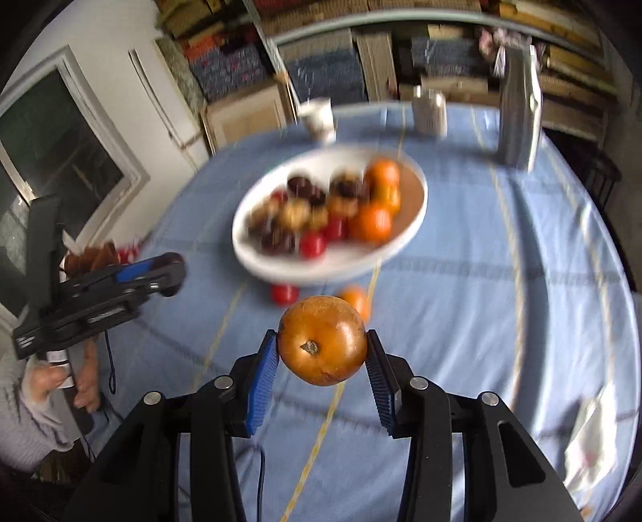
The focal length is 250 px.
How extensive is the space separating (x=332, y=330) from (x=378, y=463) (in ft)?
0.466

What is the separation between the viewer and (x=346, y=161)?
0.364m

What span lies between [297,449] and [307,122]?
1.745 feet

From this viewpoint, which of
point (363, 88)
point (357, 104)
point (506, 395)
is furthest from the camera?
point (357, 104)

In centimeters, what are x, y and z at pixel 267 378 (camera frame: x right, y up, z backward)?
(-2.2, -4.1, -9.0)

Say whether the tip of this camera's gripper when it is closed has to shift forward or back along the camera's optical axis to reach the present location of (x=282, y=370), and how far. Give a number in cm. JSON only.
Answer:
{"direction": "forward", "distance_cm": 9.5}

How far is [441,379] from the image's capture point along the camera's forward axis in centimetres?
17.7

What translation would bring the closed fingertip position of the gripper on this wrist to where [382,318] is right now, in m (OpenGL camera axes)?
(0.055, -0.006, -0.098)

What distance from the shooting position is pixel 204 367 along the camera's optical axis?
25.0 centimetres

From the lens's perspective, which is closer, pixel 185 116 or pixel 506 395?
pixel 506 395

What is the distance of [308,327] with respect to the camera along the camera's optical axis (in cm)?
10.7

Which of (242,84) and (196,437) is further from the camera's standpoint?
(242,84)

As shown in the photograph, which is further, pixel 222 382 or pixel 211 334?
pixel 211 334

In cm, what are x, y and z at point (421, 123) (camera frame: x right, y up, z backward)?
(18.0, 27.5, -36.7)

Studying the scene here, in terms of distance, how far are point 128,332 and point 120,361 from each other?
5.7cm

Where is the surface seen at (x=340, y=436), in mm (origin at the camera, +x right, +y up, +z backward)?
(14, -136, -175)

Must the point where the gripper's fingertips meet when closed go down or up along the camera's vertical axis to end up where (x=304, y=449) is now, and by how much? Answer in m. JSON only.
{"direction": "down", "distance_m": 0.115}

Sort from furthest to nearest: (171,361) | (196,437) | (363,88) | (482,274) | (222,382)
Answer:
(363,88)
(171,361)
(482,274)
(222,382)
(196,437)

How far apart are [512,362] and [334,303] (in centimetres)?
18.0

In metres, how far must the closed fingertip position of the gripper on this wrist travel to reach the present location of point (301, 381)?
0.107

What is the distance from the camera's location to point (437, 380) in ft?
0.585

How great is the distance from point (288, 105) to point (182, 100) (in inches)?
29.39

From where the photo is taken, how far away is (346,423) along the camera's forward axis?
0.592 feet

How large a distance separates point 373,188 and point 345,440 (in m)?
0.260

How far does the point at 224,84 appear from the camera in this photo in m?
1.145

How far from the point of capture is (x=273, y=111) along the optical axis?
3.698 feet

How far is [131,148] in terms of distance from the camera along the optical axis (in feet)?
3.067
